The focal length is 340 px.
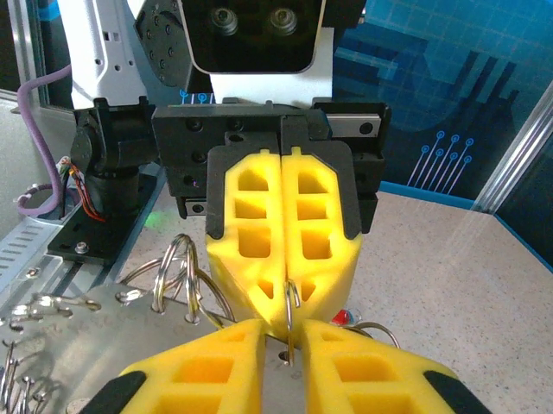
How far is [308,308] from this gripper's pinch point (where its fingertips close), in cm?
1.1

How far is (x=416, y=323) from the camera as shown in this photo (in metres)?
0.414

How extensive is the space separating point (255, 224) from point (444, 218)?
680mm

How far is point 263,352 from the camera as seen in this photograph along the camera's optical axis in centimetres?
9.0

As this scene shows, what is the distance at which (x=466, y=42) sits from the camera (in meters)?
0.650

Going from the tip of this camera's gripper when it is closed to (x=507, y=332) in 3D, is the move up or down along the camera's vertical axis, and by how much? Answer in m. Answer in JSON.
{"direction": "down", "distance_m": 0.127}

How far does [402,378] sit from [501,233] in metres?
0.781

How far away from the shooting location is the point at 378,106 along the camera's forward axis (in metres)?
0.151

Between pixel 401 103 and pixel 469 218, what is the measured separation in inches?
11.31

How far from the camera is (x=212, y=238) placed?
107mm

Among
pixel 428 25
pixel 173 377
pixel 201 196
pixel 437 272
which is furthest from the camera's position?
pixel 428 25

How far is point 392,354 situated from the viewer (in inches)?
2.76

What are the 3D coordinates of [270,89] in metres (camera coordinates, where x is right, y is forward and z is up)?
(-0.003, 0.155, 0.056)

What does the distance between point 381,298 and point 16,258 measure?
1.382 ft

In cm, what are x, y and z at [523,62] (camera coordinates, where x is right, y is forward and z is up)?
(49.2, 67.2, 29.7)

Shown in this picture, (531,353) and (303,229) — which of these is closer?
(303,229)

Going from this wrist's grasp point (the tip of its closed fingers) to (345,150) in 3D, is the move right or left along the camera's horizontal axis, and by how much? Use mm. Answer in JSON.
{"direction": "right", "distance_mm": 24}

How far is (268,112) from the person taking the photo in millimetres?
135

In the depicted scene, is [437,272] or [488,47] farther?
[488,47]

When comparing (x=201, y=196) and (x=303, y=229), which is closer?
(x=303, y=229)

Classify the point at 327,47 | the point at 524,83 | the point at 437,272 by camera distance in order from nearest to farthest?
the point at 327,47
the point at 437,272
the point at 524,83

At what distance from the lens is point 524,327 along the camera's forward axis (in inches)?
18.13

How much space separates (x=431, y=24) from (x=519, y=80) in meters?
0.232

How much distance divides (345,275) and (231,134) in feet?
0.231

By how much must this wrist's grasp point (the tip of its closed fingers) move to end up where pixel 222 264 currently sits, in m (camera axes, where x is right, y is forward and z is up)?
(-0.018, 0.010, 0.018)

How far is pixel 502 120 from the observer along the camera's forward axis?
0.734 meters

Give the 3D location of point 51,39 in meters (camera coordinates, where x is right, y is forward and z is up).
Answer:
(-0.401, 0.592, 0.304)
